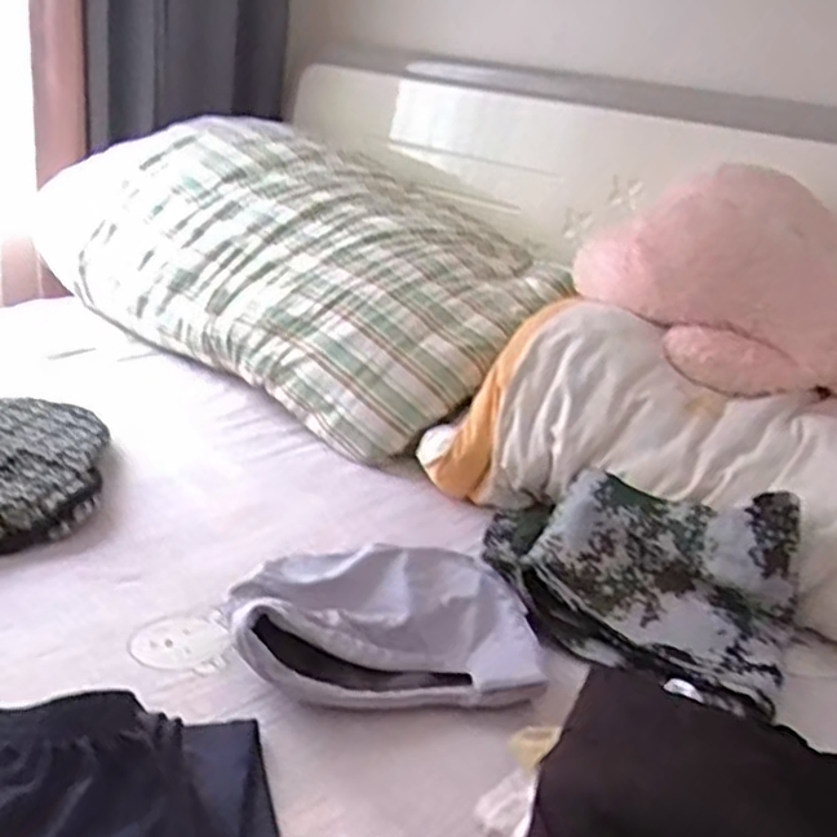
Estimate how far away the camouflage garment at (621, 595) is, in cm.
96.7
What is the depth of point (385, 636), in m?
0.83
